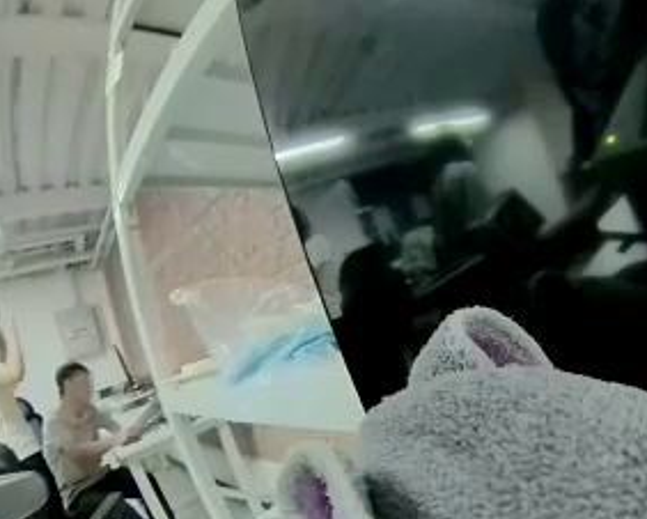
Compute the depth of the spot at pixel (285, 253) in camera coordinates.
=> Roughly 1495 mm.
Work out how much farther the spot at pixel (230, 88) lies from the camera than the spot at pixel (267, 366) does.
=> Roughly 201 mm.
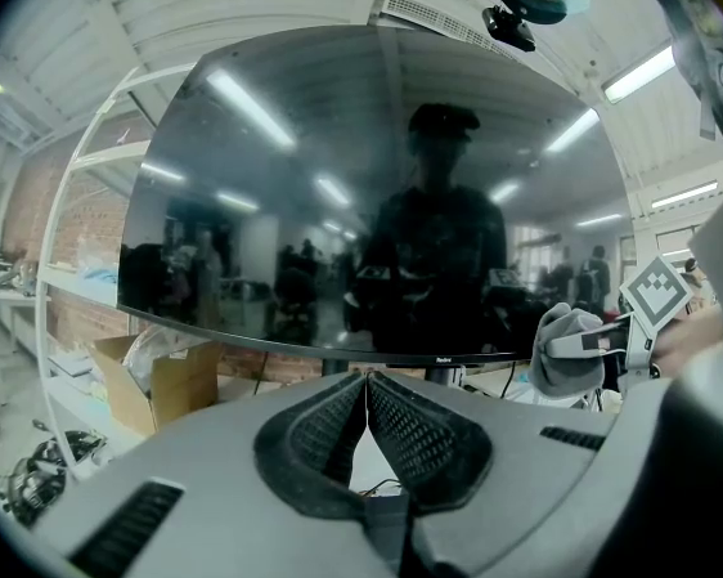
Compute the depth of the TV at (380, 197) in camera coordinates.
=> Roughly 242 mm.
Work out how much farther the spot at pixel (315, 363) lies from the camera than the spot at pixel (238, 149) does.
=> Roughly 827 mm.
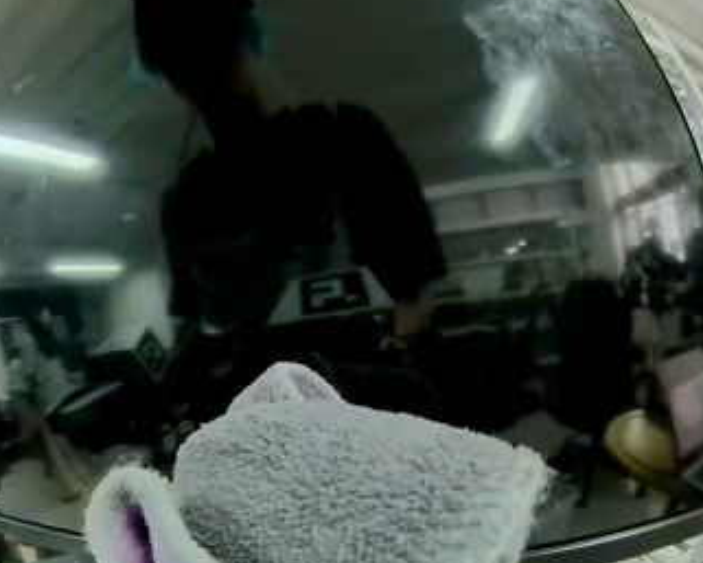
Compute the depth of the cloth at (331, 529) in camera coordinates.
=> Roughly 48 mm.
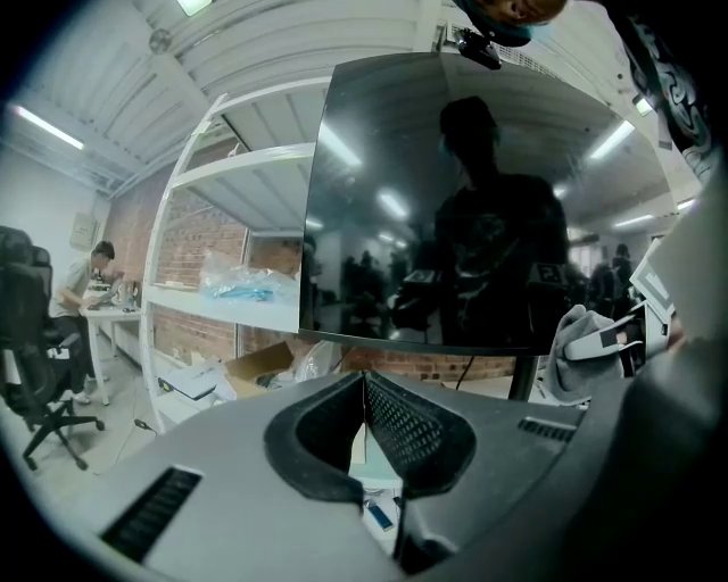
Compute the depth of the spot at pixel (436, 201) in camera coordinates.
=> Roughly 227 mm.
